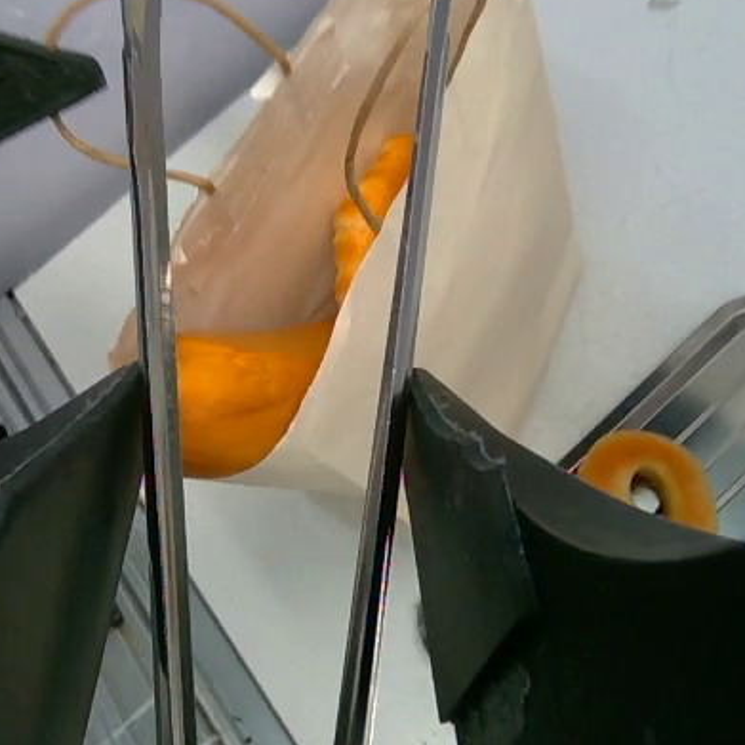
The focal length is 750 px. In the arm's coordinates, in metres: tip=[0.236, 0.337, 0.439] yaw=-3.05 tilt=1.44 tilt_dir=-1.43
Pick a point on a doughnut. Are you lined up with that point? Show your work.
Doughnut: pixel (624, 462)
Where the gripper would land if it went straight down: (501, 640)
Gap right in the image ~ 0.094 m
Gap up in the image ~ 0.098 m
Image right, in the arm's axes = (cos(yaw), sin(yaw)) = (cos(-3.05), sin(-3.05)) = (-0.996, -0.091)
Image up, in the arm's axes = (-sin(yaw), cos(yaw)) = (0.091, -0.996)
Move = gap right * image right + gap up * image up = 0.094 * (-0.996, -0.091) + 0.098 * (0.091, -0.996) = (-0.085, -0.106) m
Goal = tip + move = (0.236, 0.337) + (-0.085, -0.106) = (0.151, 0.231) m
Distance to move = sqrt((-0.085)**2 + (-0.106)**2) = 0.136 m
Lined up (within 0.02 m)? 0.136 >= 0.02, so no
